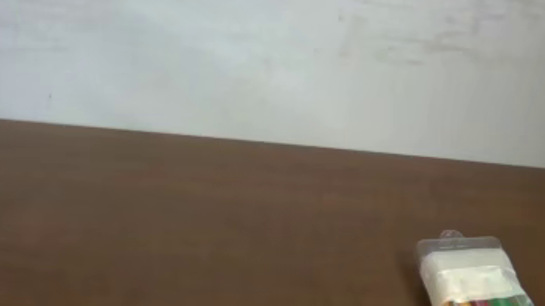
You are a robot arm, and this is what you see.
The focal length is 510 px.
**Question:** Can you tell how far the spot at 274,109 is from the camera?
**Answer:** 62.7 centimetres

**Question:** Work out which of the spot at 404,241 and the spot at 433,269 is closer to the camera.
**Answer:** The spot at 433,269

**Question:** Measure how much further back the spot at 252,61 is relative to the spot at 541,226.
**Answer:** 12.8 centimetres

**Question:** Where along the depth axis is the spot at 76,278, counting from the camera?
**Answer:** 38.3 centimetres

